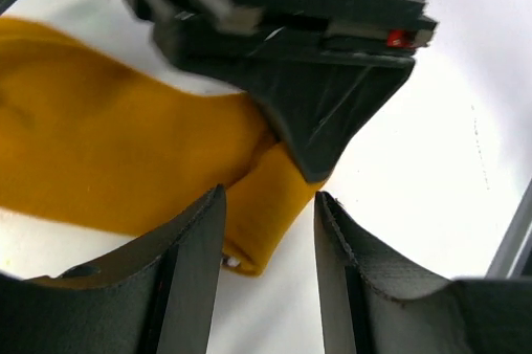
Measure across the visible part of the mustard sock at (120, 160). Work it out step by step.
Real size ≈ 7.7 cm
Edges: (101, 228), (145, 75)
Size in the image = √((145 − 101)² + (228 − 75)²) = 159 px
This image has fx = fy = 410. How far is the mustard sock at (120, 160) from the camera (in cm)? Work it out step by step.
Depth = focal length × real size ÷ size in the image = 410 × 7.7 ÷ 159 = 19.9 cm
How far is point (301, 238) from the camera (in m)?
0.23
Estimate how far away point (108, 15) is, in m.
0.21
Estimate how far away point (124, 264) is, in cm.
7.9
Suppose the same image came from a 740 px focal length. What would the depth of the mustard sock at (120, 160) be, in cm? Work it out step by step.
Depth = focal length × real size ÷ size in the image = 740 × 7.7 ÷ 159 = 35.8 cm
